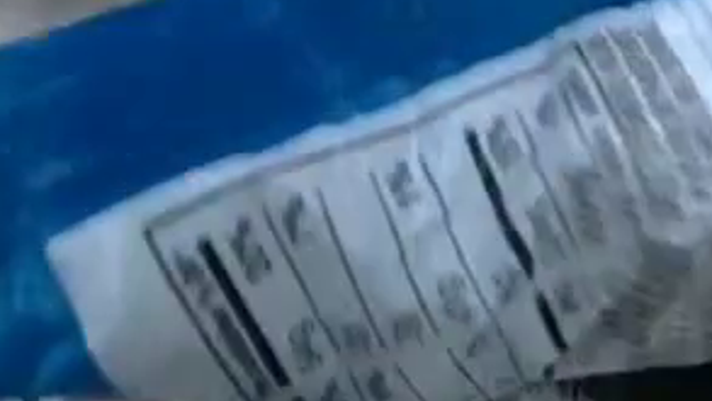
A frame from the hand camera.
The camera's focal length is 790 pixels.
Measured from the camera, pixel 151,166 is 7.9 centimetres away.
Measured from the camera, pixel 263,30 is 7.7 centimetres away.
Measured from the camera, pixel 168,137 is 7.8 centimetres away.
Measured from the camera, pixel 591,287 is 7.1 centimetres away.
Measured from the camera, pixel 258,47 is 7.7 centimetres away.
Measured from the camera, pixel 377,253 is 7.3 centimetres away.
